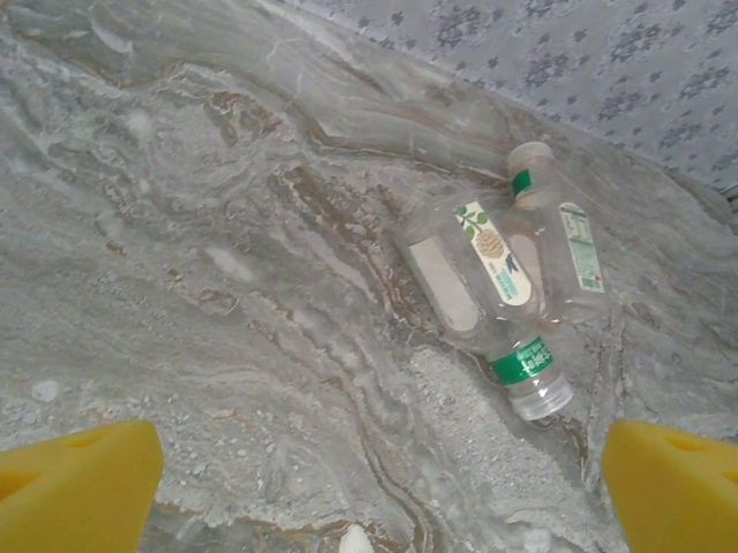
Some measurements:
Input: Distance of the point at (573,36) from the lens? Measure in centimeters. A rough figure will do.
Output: 45 cm
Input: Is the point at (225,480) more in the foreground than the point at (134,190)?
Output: Yes
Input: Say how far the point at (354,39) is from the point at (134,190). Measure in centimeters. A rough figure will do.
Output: 26 cm
